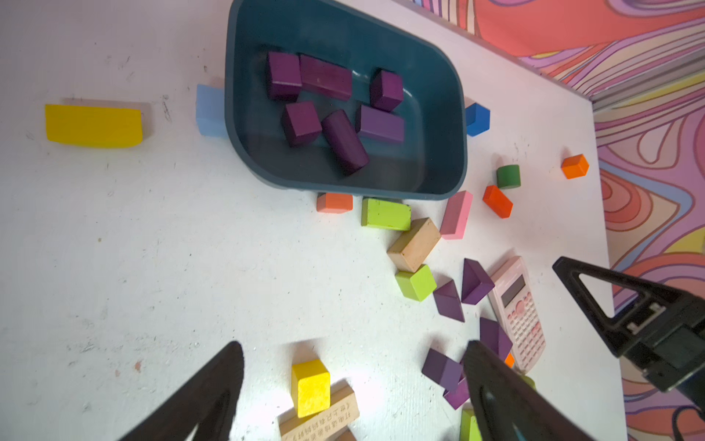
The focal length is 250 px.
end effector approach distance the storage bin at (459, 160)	21.4 centimetres
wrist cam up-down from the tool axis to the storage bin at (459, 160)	up by 1.5 centimetres
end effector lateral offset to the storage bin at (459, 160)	right by 12.0 centimetres
